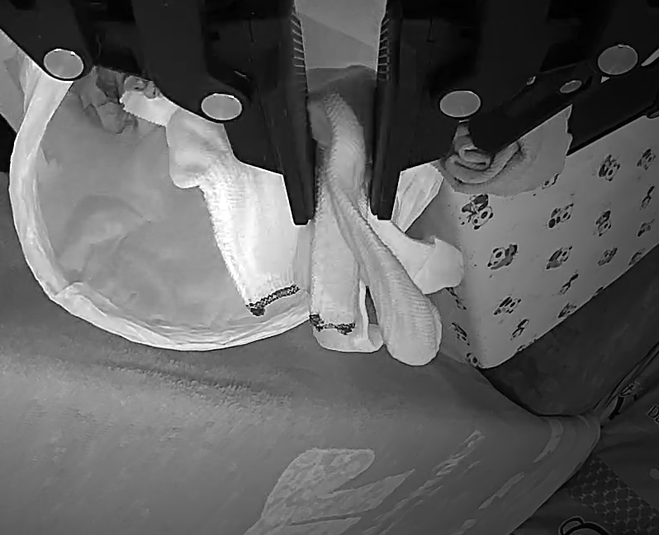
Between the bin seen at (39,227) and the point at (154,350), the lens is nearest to the bin seen at (39,227).
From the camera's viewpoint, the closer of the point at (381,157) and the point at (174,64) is the point at (174,64).
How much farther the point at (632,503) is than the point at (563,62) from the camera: 874 mm.
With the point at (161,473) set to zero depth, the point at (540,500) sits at 752 mm.
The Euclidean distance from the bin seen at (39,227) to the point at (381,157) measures 185 mm.
